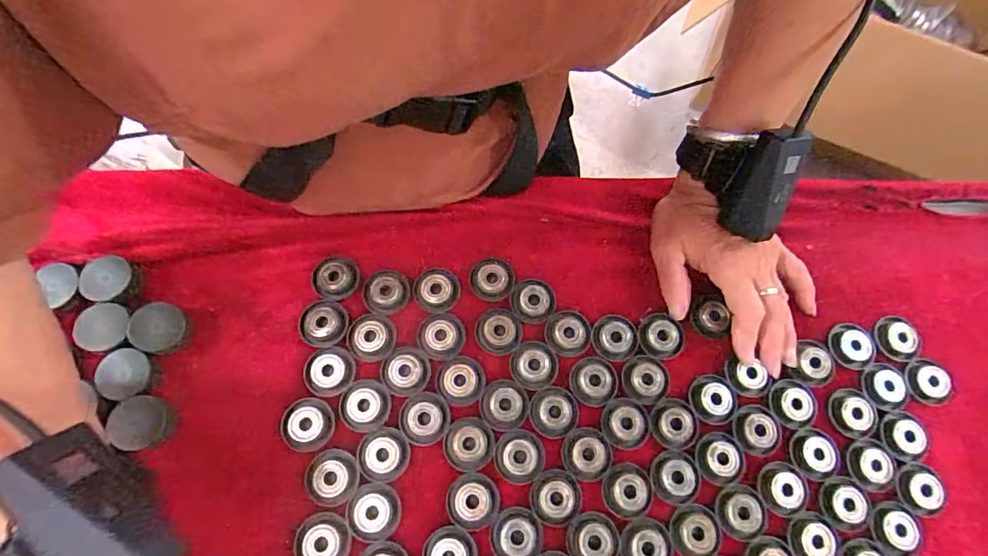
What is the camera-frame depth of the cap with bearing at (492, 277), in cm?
34.4
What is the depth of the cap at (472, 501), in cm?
29.6
